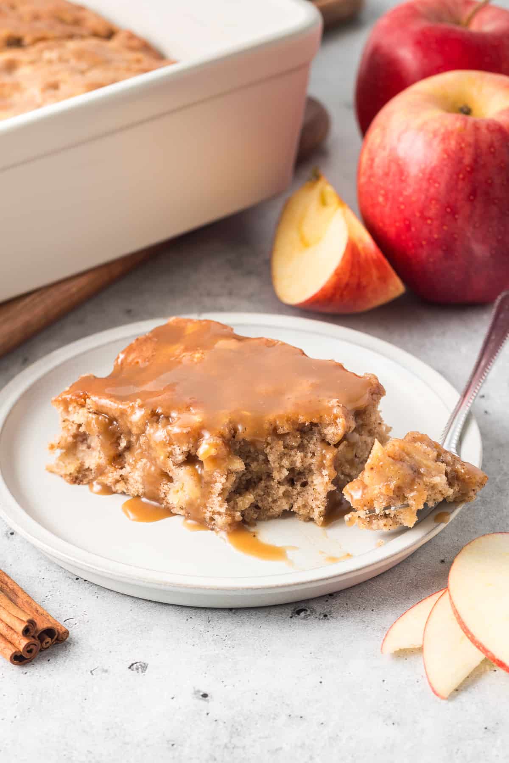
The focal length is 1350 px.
Operator: Need depth of the cut apple wedge at (x=328, y=255) from the camera. Use inches. Roughly is fine.
Robot: about 19 inches
Operator: Verify: the spot at (x=256, y=449) has smaller depth from the camera than the spot at (x=280, y=14). True or false?
Robot: true
Operator: what is distance of the spot at (x=500, y=42) to the camera
Use inches. Roughly is fine.
Robot: about 21 inches
Operator: Compute the depth of the spot at (x=423, y=602) in camera coordinates. Use inches. Roughly is fine.
Robot: about 15 inches
Operator: Using depth, how far is the spot at (x=423, y=602) from the cut apple wedge at (x=328, y=255)? Use inches. Roughly is fine.
Robot: about 6 inches
Operator: what's the real distance the spot at (x=280, y=14) to the spot at (x=256, y=449)
Use inches. Roughly is fine.
Robot: about 8 inches
